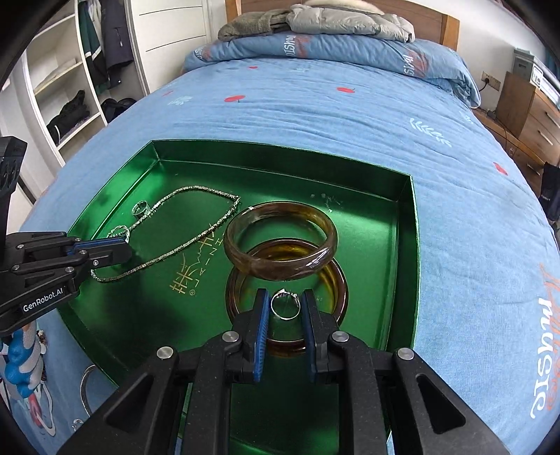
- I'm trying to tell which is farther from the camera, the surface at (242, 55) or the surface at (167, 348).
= surface at (242, 55)
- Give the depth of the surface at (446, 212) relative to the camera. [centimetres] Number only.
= 18.0
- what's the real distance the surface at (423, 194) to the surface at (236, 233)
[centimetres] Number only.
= 19.4
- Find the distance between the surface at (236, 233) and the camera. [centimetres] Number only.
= 15.0
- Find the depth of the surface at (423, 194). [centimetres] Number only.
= 19.5
